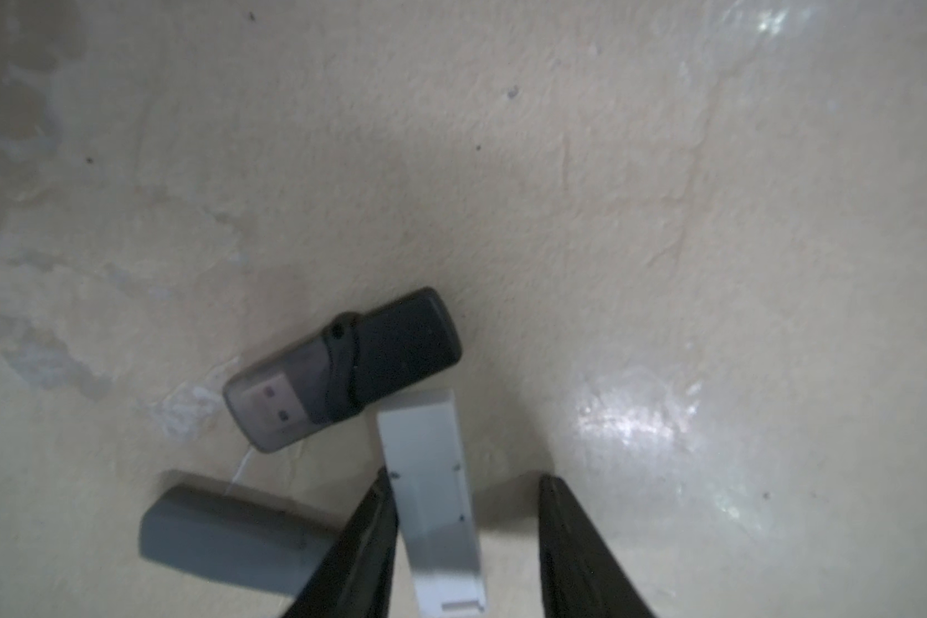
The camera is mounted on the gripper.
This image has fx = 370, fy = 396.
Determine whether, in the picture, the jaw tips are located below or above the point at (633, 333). below
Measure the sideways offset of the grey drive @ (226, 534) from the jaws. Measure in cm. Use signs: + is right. -6.0
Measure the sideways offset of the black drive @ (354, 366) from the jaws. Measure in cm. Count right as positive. -2.5
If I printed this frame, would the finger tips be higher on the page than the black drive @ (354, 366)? no
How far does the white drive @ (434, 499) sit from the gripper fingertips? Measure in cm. 1.6
